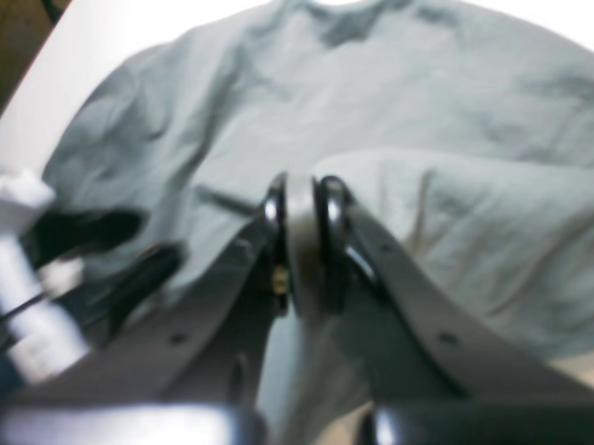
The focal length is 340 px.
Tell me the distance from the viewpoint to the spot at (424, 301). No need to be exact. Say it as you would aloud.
Sixty-two millimetres.
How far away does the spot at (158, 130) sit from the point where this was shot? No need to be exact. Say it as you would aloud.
Three hundred three millimetres.
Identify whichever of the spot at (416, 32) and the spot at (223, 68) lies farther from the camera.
The spot at (223, 68).
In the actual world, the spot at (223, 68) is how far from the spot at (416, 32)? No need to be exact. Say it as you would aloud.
One hundred fifty-five millimetres.
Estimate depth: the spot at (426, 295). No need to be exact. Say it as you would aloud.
Sixty-four millimetres.
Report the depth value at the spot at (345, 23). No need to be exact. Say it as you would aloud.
Two hundred sixty-five millimetres.
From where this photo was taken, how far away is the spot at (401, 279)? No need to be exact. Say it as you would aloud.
Sixty-nine millimetres.
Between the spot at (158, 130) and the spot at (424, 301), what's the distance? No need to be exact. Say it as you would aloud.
Two hundred ninety-six millimetres.
